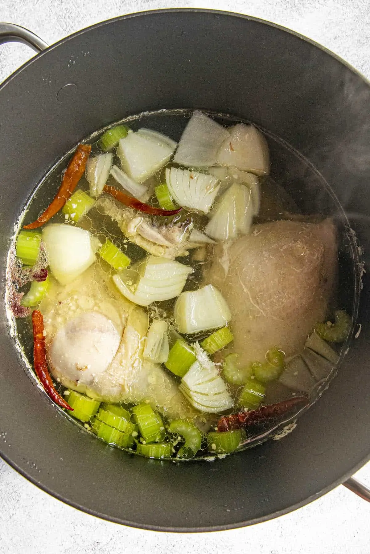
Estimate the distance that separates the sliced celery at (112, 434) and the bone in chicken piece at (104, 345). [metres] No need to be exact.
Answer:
0.06 m
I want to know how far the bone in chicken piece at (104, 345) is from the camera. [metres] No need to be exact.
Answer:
0.34 m
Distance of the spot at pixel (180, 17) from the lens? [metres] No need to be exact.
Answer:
0.32 m
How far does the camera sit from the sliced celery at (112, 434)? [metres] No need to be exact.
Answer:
0.35 m
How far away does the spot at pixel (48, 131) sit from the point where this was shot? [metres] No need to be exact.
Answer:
0.36 m
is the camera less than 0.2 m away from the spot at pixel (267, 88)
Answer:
nope
